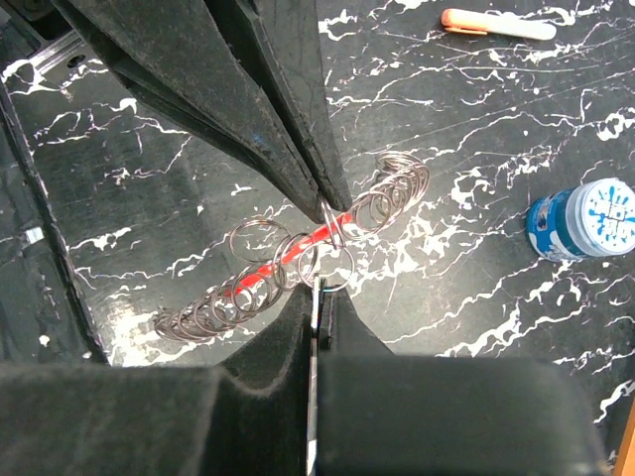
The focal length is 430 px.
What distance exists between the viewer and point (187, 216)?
0.337 meters

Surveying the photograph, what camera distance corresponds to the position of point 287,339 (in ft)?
0.302

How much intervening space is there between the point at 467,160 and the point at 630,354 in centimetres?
25.4

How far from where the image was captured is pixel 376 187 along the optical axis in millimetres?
369

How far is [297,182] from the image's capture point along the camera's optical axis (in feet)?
0.427

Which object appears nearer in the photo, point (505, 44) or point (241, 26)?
point (241, 26)

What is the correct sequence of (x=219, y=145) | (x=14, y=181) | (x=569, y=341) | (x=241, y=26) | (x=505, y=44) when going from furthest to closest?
1. (x=505, y=44)
2. (x=569, y=341)
3. (x=14, y=181)
4. (x=219, y=145)
5. (x=241, y=26)

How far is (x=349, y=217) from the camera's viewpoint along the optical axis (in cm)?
36.3

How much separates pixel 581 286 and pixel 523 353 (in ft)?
0.309

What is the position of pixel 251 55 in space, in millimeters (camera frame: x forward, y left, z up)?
(105, 16, 44)

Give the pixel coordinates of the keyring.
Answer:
[291,260]

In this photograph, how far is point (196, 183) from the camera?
0.342m

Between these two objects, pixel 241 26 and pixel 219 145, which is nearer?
pixel 241 26

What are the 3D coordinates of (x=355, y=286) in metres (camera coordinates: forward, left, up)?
(0.356, -0.032, -0.040)

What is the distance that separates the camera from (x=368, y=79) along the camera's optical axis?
1.259 feet

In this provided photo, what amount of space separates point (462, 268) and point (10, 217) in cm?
35.6

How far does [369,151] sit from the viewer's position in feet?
1.229

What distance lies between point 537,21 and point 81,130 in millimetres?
423
